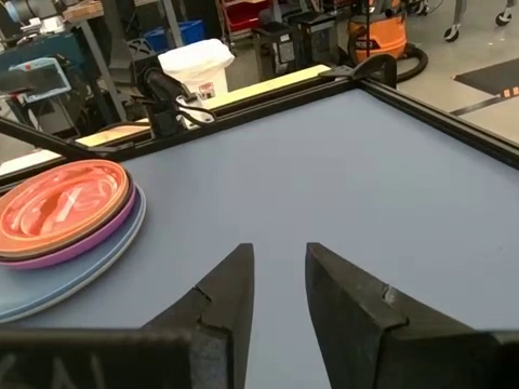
Relative to the jaws, the side-to-side position of the purple plate at x=98, y=237 is 176 mm to the left.
In the pointing direction, the distance still to close between the jaws and the purple plate at x=98, y=237 is 254 mm.
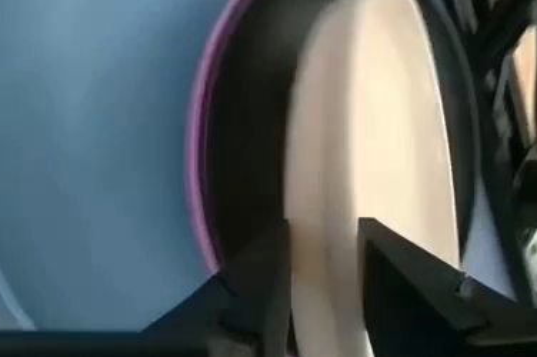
Relative to the jaws, the side-to-side position of the black plate at x=244, y=112 is 22 mm to the left.
In the pointing direction, the distance still to close between the jaws and the black plate at x=244, y=112 is 56 mm.
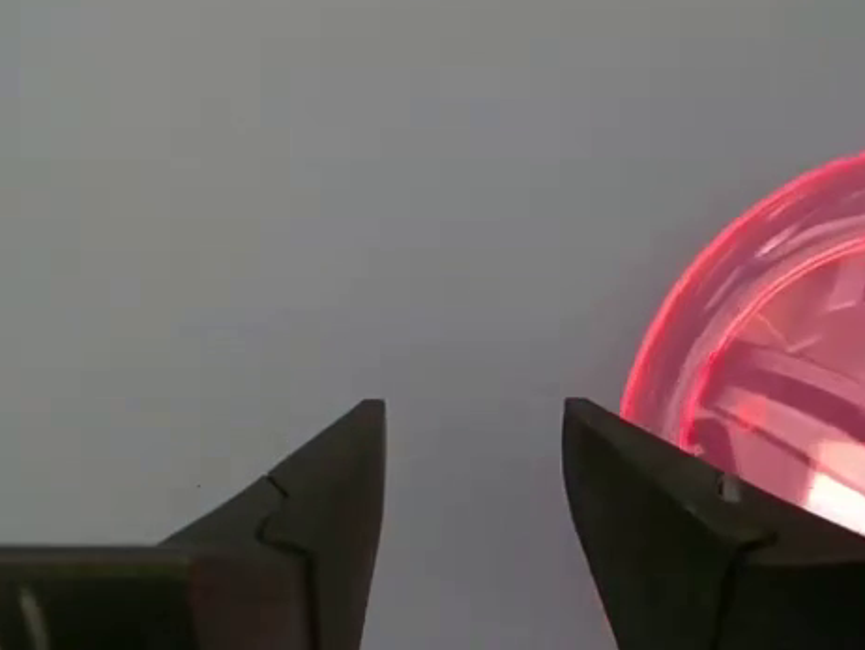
Relative to the jaws, the side-to-side position of the small translucent pink plate at x=860, y=353 is 88 mm to the right.
In the pointing direction, the distance still to close between the jaws and the small translucent pink plate at x=860, y=353 is 26 mm.
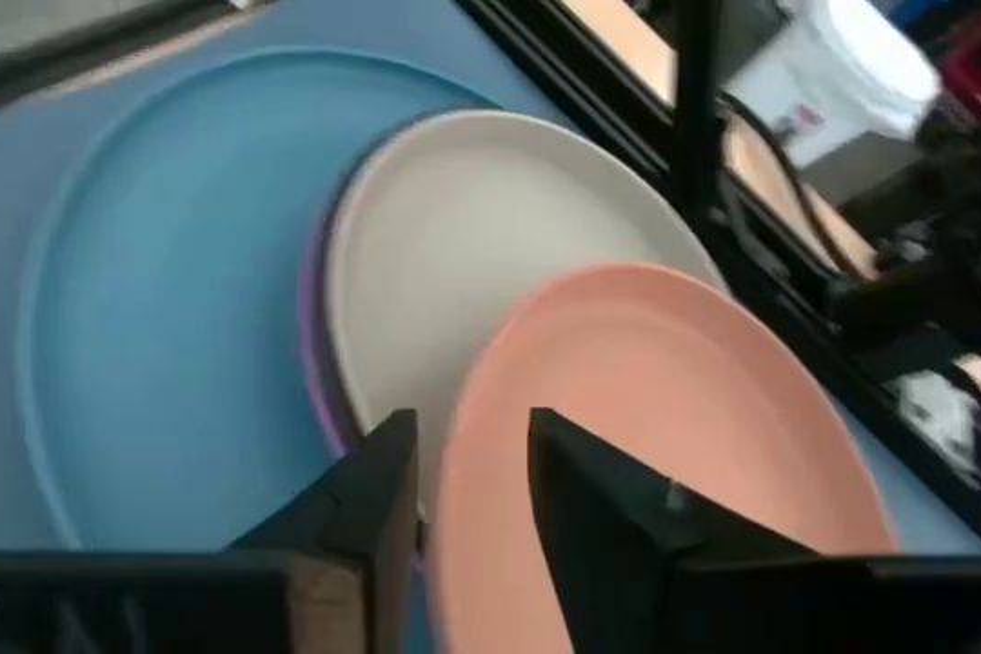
Relative to the jaws, the side-to-side position of the orange plate at x=665, y=418 is 75 mm to the right.
In the pointing direction, the distance still to close between the jaws and the orange plate at x=665, y=418 is 81 mm.
